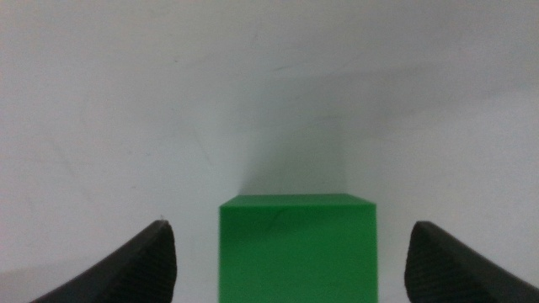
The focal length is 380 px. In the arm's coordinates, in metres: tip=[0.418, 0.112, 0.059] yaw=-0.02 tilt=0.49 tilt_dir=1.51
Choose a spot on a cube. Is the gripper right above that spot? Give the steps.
Cube: at (296, 247)
Where the gripper would land: (287, 256)
Offset right in the image ≈ 0.002 m
Offset up in the image ≈ 0.003 m
Image right, in the arm's axes = (cos(yaw), sin(yaw)) = (cos(-0.02), sin(-0.02)) = (1.000, -0.020)
Image up, in the arm's axes = (-sin(yaw), cos(yaw)) = (0.020, 1.000)
Move = offset right × image right + offset up × image up = 0.002 × (1.000, -0.020) + 0.003 × (0.020, 1.000) = (0.002, 0.003) m
Target = tip + move = (0.418, 0.112) + (0.002, 0.003) = (0.420, 0.115) m
Length of the move = √(0.002² + 0.003²) = 0.004 m
Lined up (within 0.02 m)? 0.004 < 0.02, so yes
